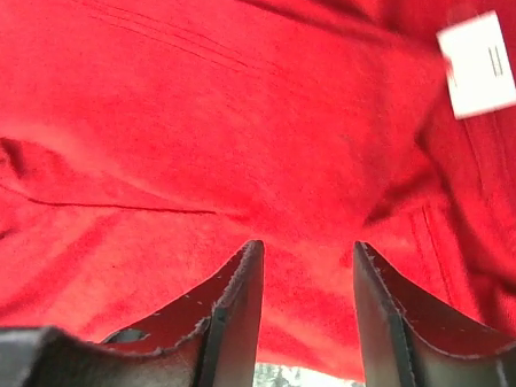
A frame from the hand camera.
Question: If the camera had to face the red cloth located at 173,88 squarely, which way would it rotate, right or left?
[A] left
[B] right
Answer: A

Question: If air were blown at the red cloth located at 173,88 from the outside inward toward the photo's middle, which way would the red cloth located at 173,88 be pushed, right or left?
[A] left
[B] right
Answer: B

